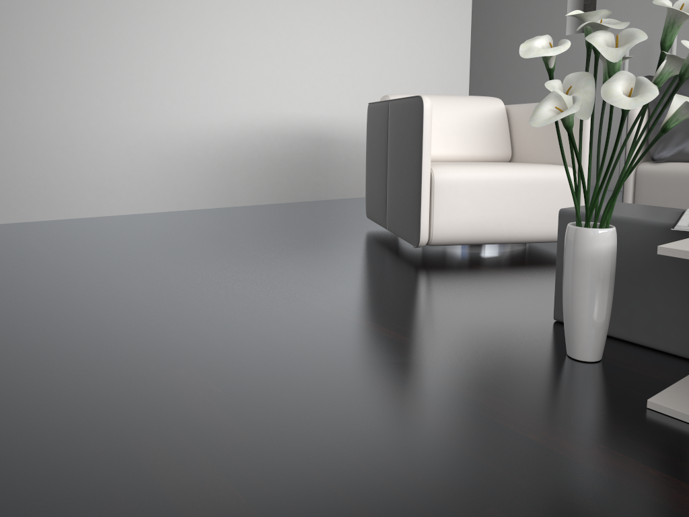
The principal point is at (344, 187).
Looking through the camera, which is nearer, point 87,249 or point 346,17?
point 87,249

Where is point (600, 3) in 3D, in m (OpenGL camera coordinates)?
(2.43, 1.75, -5.63)

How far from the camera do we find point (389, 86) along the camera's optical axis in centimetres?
462

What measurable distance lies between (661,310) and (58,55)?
309cm

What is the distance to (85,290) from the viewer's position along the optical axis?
1887 mm

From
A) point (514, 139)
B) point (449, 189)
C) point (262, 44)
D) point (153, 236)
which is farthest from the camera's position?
point (262, 44)

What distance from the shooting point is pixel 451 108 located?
299cm

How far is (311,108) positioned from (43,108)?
1723mm

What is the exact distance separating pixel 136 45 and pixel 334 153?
1.57m

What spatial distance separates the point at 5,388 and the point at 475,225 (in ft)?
5.66

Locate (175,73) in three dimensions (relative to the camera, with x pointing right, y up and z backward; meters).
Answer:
(-1.03, 0.70, -3.60)

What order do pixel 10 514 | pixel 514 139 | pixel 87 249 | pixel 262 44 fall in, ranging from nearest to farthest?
pixel 10 514 < pixel 87 249 < pixel 514 139 < pixel 262 44

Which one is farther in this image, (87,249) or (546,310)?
(87,249)

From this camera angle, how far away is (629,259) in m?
1.47

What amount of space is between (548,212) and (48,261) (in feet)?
6.56

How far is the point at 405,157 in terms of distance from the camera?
2.49 metres

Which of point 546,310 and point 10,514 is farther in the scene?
point 546,310

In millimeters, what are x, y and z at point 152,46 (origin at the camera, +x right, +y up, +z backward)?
(-1136, 831, -3505)

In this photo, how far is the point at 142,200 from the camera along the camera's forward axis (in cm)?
355

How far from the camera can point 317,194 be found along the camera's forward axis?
431cm

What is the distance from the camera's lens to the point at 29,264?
2230mm

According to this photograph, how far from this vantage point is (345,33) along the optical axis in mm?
4326

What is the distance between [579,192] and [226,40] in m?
2.90
